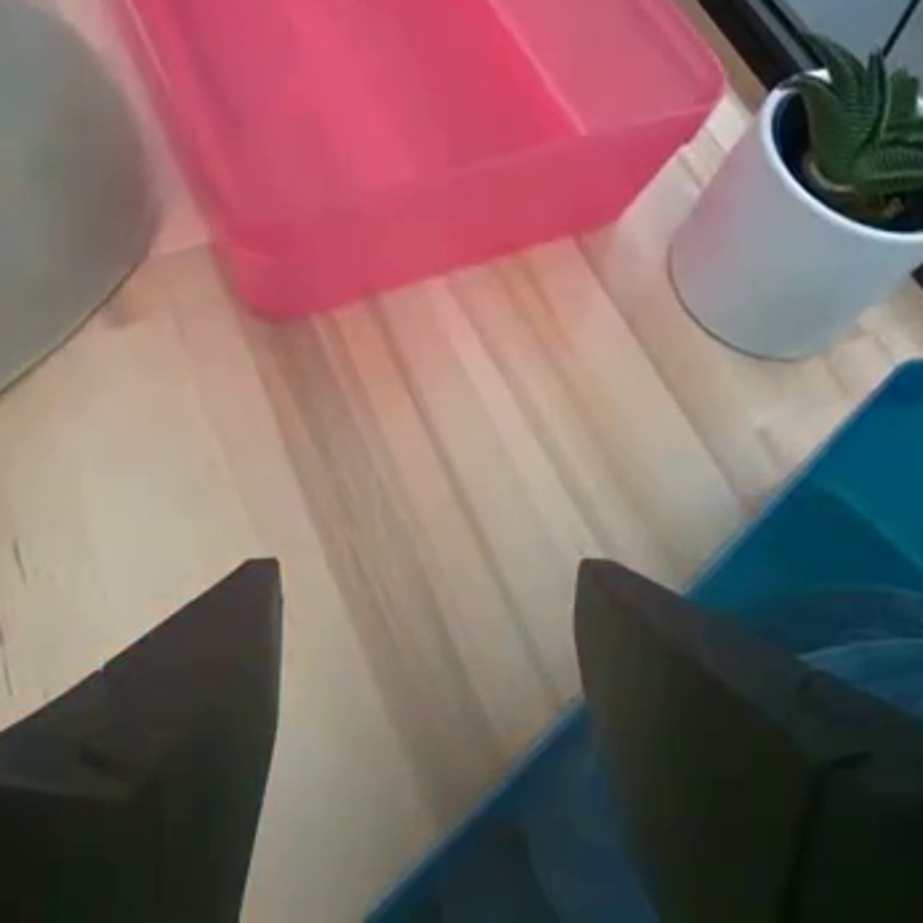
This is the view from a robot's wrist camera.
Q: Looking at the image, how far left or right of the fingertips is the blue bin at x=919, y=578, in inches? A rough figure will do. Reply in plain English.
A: Compared with the fingertips, the blue bin at x=919, y=578 sits off to the side by 7 in to the right.
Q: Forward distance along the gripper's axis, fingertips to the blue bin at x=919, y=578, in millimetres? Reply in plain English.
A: Along where the gripper points, the separation between its tips and the blue bin at x=919, y=578 is 167 mm.
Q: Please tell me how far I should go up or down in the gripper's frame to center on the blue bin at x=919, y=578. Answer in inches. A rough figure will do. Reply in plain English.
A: For the arm to point straight at the blue bin at x=919, y=578, its up/down shift in the tool frame is 4 in down.
